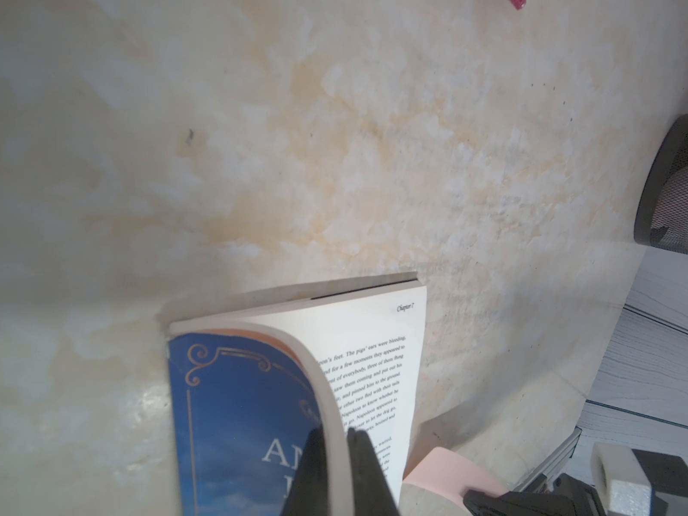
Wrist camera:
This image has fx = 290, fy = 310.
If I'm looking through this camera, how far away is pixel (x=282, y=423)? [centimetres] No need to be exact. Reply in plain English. From the lens, pixel (x=282, y=423) is about 10 cm away.
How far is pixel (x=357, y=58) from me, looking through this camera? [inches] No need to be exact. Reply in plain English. The distance between the lens and pixel (x=357, y=58) is 5 in.
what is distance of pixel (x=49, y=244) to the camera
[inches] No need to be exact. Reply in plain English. The z-distance from the camera to pixel (x=49, y=244) is 3 in.
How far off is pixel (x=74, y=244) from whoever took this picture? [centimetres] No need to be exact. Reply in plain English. Pixel (x=74, y=244) has a depth from the camera of 8 cm.
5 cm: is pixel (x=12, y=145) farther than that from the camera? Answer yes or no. yes
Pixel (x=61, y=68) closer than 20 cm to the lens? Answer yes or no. yes
